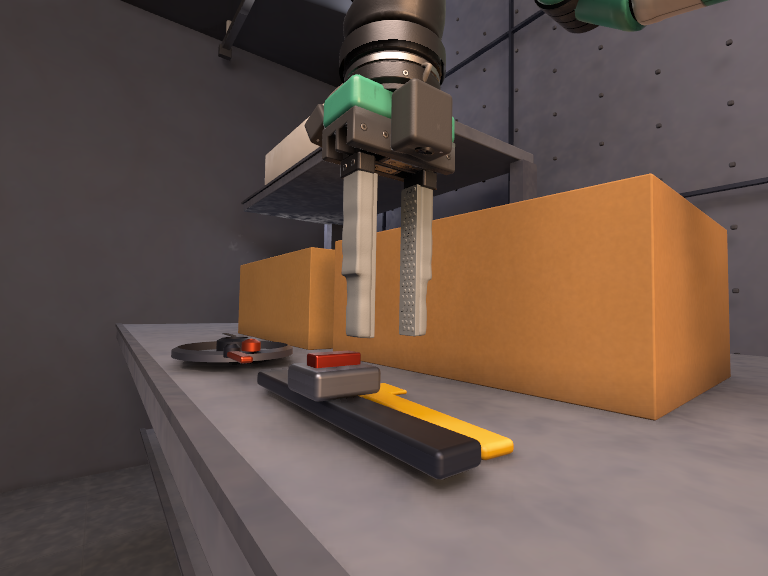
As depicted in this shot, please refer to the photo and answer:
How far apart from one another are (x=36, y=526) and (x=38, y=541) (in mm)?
132

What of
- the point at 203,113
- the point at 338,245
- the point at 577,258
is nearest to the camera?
the point at 577,258

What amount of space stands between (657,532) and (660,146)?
4.077ft

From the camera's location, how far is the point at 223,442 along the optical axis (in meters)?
0.250

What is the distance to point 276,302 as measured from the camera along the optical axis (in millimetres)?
968

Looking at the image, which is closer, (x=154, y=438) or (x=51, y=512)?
(x=154, y=438)

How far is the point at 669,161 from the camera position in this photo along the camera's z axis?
1.066 meters

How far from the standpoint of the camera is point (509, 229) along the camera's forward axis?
1.478 feet

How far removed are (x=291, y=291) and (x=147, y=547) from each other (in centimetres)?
124.8

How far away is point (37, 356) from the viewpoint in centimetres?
186.3

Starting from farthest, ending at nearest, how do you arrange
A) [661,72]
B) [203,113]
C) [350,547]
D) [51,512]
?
1. [203,113]
2. [51,512]
3. [661,72]
4. [350,547]

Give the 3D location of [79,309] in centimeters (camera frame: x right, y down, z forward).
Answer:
(-156.2, 11.0, 196.3)

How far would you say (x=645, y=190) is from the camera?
1.136 feet

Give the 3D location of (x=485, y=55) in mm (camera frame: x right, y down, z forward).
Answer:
(427, -979, 1611)

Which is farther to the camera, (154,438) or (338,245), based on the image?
(154,438)

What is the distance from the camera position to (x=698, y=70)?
102.2cm

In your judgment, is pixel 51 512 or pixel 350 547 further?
pixel 51 512

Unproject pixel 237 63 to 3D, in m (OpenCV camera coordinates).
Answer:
(-0.946, -1.450, 2.472)

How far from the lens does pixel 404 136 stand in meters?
0.213

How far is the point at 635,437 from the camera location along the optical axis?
0.290 meters

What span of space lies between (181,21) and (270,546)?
292.5cm

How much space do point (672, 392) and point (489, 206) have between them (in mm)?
1279

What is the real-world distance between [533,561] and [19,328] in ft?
8.086
